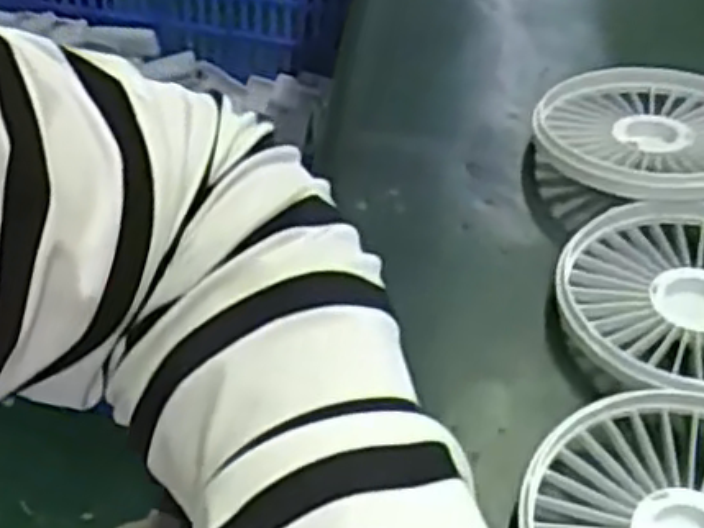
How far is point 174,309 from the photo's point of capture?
259mm

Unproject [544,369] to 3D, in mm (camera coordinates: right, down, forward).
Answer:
(70, 39, 380)

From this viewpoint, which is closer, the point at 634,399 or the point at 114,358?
the point at 114,358

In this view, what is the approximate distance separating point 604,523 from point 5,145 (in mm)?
196

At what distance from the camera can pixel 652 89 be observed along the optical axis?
445 millimetres

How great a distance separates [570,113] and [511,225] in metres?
0.063

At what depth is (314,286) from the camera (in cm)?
25.8

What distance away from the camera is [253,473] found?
0.743 ft

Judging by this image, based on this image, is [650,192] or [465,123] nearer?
[650,192]

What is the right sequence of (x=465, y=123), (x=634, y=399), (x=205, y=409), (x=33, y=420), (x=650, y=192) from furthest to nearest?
1. (x=33, y=420)
2. (x=465, y=123)
3. (x=650, y=192)
4. (x=634, y=399)
5. (x=205, y=409)

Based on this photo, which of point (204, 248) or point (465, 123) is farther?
point (465, 123)

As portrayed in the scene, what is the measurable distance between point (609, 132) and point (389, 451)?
8.85 inches

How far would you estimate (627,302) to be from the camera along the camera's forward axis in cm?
35.7

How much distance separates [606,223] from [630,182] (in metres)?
0.019

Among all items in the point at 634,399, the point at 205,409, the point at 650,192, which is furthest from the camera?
the point at 650,192

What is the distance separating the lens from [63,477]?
1.076 meters

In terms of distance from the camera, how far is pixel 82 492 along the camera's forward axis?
3.528ft

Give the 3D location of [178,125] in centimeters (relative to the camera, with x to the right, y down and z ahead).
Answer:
(-4.8, -3.8, 27.2)

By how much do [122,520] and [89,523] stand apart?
36 mm

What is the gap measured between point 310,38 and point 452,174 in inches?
37.80

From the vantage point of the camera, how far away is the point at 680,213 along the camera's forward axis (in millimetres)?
381

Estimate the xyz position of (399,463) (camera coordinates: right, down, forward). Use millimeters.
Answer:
(10, 45, 229)

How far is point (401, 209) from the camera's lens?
39.4 centimetres
